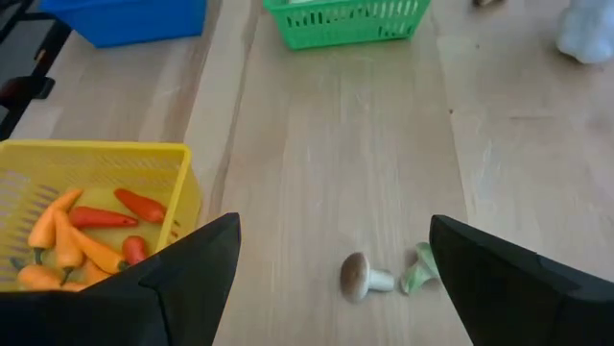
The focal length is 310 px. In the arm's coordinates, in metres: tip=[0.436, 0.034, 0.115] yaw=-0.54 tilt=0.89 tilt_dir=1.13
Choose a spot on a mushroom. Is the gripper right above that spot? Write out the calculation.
Mushroom: pixel (363, 275)
Where the gripper would land: (345, 282)
Offset right in the image: about 0.011 m
Offset up in the image: about 0.002 m
Image right, in the arm's axes = (cos(yaw), sin(yaw)) = (cos(-0.54), sin(-0.54)) = (0.858, -0.514)
Image up, in the arm's axes = (-sin(yaw), cos(yaw)) = (0.514, 0.858)
Move = offset right * image right + offset up * image up = 0.011 * (0.858, -0.514) + 0.002 * (0.514, 0.858) = (0.010, -0.004) m
New position = tip + move = (0.436, 0.034) + (0.010, -0.004) = (0.446, 0.030) m
Distance to move = sqrt(0.010^2 + (-0.004)^2) = 0.011 m
Lined up (within 0.02 m)? 0.011 < 0.02, so yes
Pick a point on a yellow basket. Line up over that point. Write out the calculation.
Yellow basket: pixel (96, 164)
Where the gripper would land: (345, 282)
Offset right in the image: about -0.181 m
Offset up in the image: about 0.084 m
Image right, in the arm's axes = (cos(yaw), sin(yaw)) = (cos(-0.54), sin(-0.54)) = (0.858, -0.514)
Image up, in the arm's axes = (-sin(yaw), cos(yaw)) = (0.514, 0.858)
Move = offset right * image right + offset up * image up = -0.181 * (0.858, -0.514) + 0.084 * (0.514, 0.858) = (-0.112, 0.165) m
New position = tip + move = (0.436, 0.034) + (-0.112, 0.165) = (0.324, 0.199) m
Distance to move = sqrt((-0.112)^2 + 0.165^2) = 0.199 m
Lined up already (within 0.02 m)? 0.199 >= 0.02, so no
